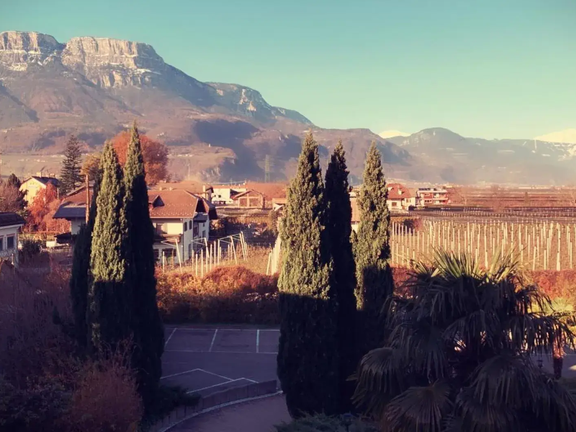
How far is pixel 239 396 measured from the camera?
55.1 ft

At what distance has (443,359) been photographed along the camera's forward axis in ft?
25.0

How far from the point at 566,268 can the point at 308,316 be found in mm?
25234

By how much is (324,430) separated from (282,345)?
7.33 feet

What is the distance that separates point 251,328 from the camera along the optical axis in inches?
1020

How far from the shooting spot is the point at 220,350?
73.3ft

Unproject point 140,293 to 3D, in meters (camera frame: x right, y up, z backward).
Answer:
(-3.38, -1.77, -14.63)

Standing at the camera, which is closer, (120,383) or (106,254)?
(120,383)

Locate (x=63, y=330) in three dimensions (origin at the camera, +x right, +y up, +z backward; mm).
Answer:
(-5900, -3003, -16842)

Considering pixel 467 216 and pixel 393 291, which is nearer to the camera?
pixel 393 291

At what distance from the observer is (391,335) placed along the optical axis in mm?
7932

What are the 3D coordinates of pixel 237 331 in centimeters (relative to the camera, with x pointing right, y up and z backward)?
(-200, -457, -2532)

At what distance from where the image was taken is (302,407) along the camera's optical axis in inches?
538

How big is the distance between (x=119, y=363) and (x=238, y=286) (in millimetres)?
13307

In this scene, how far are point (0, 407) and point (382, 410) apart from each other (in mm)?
5289

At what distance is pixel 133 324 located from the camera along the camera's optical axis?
1428cm

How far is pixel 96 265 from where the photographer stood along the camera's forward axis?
557 inches

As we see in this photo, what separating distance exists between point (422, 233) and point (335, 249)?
27961mm

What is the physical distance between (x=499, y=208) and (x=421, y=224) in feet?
67.4

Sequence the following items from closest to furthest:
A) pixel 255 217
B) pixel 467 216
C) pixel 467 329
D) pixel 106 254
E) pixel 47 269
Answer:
pixel 467 329
pixel 106 254
pixel 47 269
pixel 467 216
pixel 255 217

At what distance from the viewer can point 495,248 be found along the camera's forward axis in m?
36.0

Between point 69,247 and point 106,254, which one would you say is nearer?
point 106,254

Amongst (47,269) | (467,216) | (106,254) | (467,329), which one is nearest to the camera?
(467,329)
